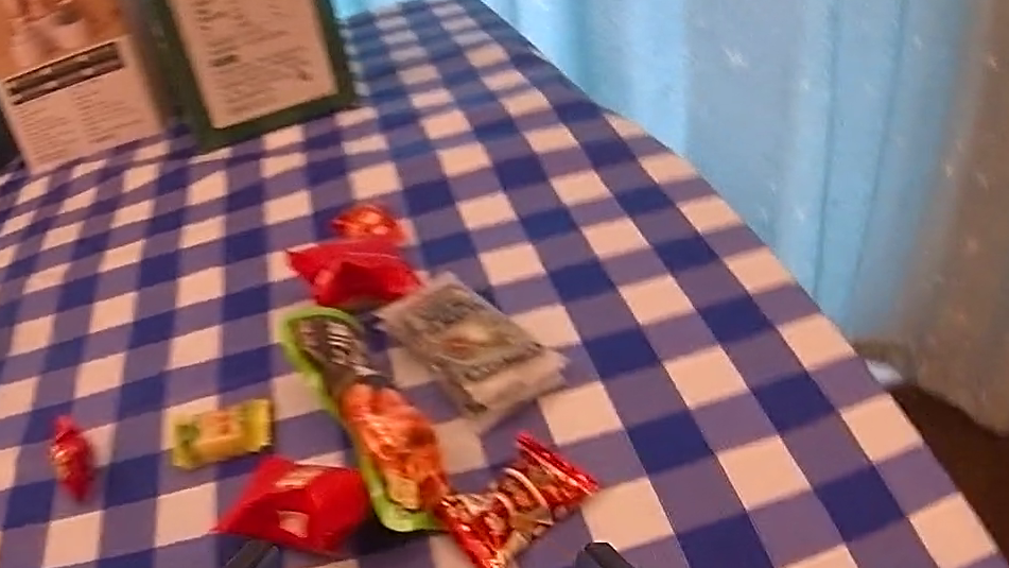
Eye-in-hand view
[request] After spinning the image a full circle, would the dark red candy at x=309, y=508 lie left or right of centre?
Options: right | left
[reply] left
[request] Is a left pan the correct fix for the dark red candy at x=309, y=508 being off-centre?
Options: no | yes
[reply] yes
